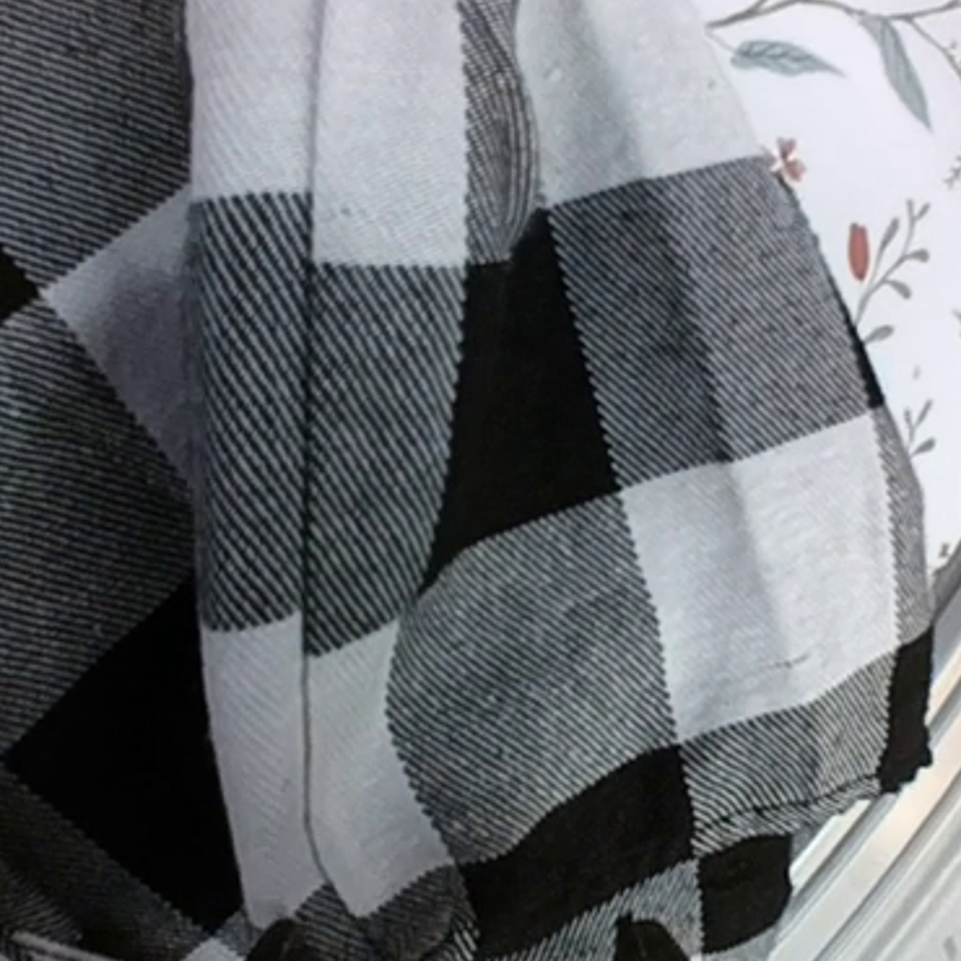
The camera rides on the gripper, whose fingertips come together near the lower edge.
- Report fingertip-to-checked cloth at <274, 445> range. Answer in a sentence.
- The straight-line distance between the gripper tips and the checked cloth at <274, 445> is 2.4 in.
